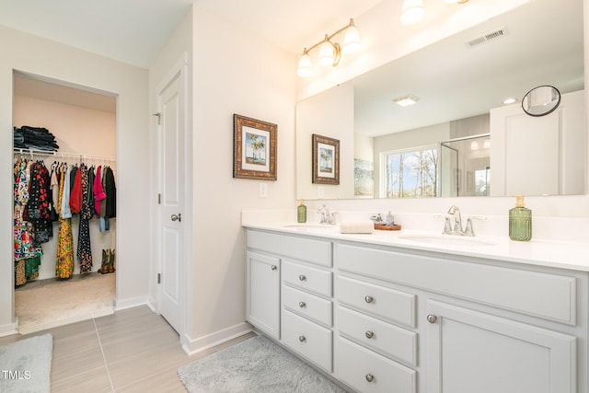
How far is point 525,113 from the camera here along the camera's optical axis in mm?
1294

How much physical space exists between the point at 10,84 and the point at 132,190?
118cm

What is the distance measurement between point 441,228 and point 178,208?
1.87 m

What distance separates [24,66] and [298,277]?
276 centimetres

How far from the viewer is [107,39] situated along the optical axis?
87.8 inches

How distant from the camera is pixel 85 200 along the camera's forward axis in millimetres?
3279

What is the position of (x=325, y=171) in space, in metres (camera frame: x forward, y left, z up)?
(2.25, -0.26, 0.21)

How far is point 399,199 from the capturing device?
178 cm

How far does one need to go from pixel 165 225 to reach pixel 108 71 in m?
1.59

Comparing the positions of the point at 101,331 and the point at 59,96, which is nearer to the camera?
the point at 101,331

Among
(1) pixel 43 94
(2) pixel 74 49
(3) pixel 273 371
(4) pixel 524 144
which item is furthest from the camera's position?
(1) pixel 43 94

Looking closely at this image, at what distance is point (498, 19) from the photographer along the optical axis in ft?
4.40

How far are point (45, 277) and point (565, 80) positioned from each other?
5.14 meters

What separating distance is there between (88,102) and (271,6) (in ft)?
10.00

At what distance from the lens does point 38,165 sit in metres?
3.02

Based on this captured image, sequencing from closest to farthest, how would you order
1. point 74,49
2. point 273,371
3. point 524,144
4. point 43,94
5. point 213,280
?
point 524,144
point 273,371
point 213,280
point 74,49
point 43,94

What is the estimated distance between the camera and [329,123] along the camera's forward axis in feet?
7.32

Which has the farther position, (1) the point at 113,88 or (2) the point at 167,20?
(1) the point at 113,88

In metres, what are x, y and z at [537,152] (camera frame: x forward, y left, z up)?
(1.26, -1.17, 0.21)

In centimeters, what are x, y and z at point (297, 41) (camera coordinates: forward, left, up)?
(225, -3, 132)

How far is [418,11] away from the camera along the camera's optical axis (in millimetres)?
1500

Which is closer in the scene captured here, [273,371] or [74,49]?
[273,371]

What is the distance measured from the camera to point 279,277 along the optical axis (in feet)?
5.76
